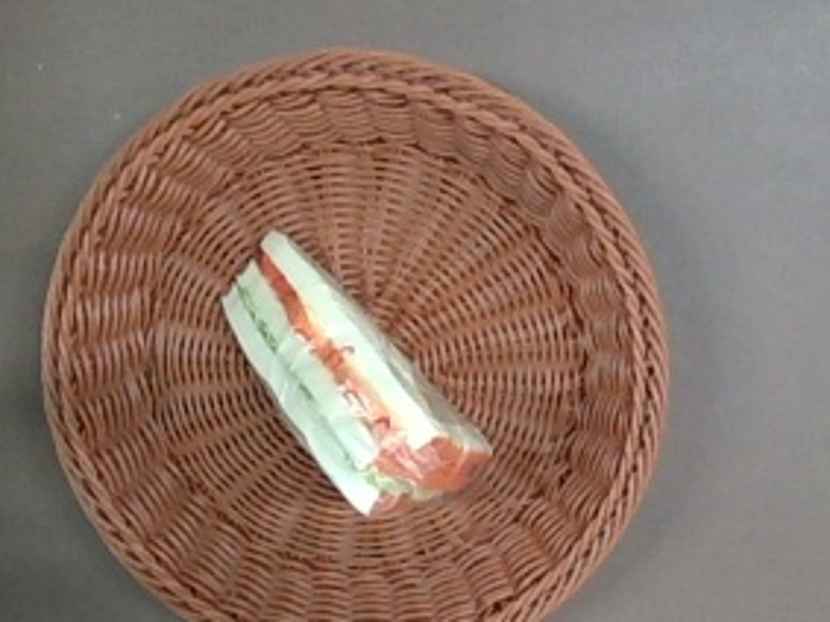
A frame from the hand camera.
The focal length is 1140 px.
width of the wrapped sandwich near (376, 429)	5.6 centimeters
